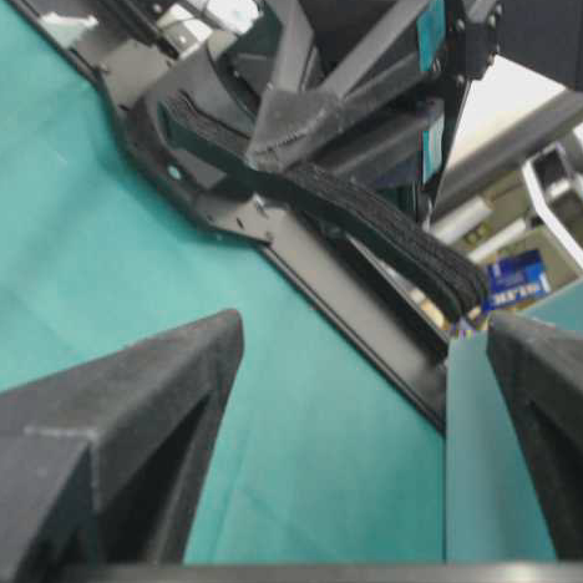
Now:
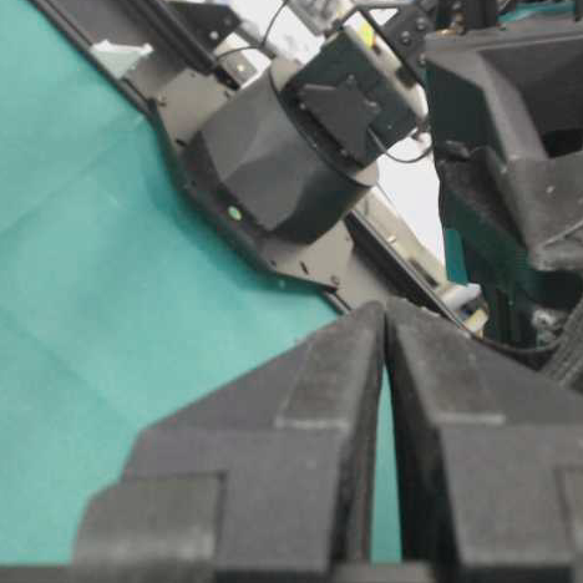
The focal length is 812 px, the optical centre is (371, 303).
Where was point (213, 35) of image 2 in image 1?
[156, 7]
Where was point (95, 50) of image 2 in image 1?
[43, 21]
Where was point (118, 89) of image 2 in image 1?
[66, 58]
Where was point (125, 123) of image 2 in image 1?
[72, 90]
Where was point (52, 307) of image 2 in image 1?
[7, 250]
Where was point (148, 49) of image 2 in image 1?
[93, 21]
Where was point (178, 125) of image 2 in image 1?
[122, 91]
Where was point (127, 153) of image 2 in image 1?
[74, 117]
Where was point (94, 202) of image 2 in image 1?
[43, 159]
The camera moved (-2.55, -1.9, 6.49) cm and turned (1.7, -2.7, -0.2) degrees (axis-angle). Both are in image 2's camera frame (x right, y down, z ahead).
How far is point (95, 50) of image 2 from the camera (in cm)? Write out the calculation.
Same point in image 1: (43, 21)
Lens distortion: small
Corrected for the turn = (43, 21) rotated by (-1.7, 2.7, 0.2) degrees = (91, 51)
Shift in x = 91 - 95 = -4 px, too small to triangulate
Estimated depth ≈ 55.0 cm
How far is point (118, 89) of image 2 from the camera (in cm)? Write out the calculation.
Same point in image 1: (66, 58)
Lens distortion: small
Corrected for the turn = (66, 58) rotated by (-1.7, 2.7, 0.2) degrees = (112, 87)
Shift in x = 112 - 118 = -6 px, too small to triangulate
Estimated depth ≈ 56.6 cm
